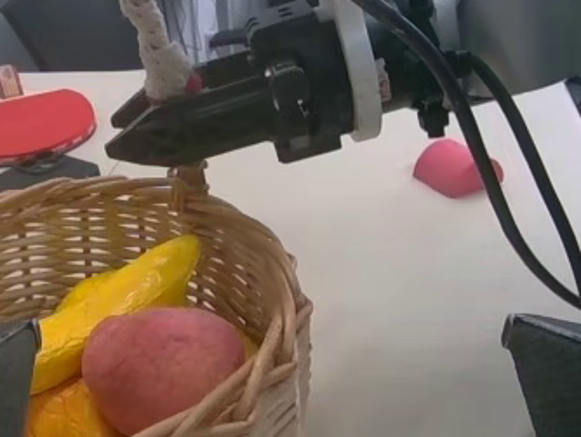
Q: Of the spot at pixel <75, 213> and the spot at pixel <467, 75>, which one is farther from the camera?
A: the spot at pixel <75, 213>
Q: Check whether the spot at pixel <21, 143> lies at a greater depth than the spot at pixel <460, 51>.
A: yes
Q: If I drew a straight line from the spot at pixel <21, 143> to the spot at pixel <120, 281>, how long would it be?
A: 0.386 meters
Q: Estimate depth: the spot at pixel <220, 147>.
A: 0.308 meters
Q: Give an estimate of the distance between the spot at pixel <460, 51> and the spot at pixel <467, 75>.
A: 0.010 meters
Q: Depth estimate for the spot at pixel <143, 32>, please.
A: 0.285 meters
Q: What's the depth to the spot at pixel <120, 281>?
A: 0.340 meters
